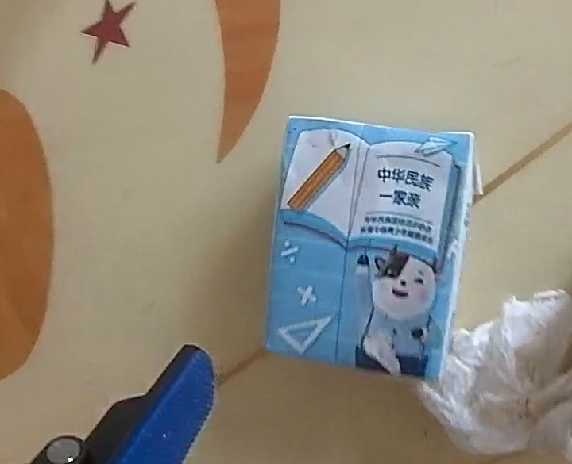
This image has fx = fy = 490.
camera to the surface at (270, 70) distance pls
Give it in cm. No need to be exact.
approx. 21 cm

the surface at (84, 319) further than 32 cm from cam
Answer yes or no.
no

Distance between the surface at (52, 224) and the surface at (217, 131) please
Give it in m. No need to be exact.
approx. 0.12 m

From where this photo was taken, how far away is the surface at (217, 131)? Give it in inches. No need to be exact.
approx. 9 in

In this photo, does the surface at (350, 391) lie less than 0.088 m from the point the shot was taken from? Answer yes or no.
no

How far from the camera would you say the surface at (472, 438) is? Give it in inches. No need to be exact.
approx. 6 in

